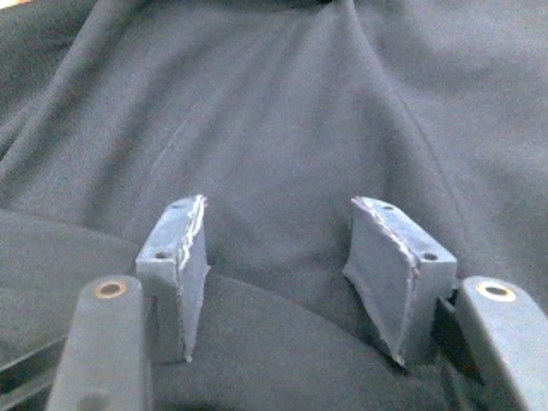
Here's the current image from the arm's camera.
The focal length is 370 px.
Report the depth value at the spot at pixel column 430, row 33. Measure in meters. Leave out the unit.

0.189

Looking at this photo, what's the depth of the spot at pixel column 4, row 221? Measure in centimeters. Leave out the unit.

11.9

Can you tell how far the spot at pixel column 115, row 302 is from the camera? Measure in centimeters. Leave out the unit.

6.1

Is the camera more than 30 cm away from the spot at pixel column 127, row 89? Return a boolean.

false

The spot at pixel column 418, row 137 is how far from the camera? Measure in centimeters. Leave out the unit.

14.5

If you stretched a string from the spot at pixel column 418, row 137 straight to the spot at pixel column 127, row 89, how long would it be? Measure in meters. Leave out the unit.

0.123

